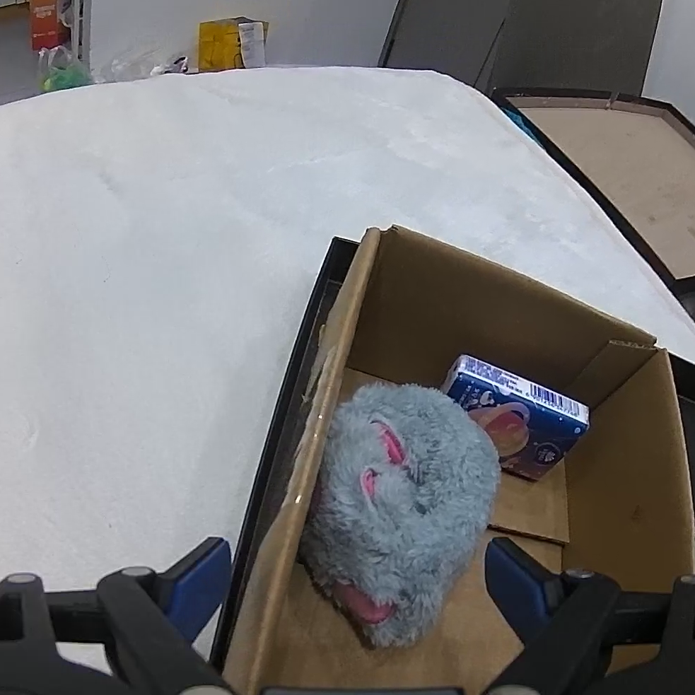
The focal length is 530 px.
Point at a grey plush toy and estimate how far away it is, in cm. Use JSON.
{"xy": [403, 496], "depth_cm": 17.8}
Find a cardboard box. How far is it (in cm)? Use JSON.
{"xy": [611, 509], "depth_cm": 21.6}
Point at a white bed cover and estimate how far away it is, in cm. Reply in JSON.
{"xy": [54, 298], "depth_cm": 26.4}
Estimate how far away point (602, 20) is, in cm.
57.2
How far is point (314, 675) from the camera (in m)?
0.189
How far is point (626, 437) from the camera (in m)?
0.219
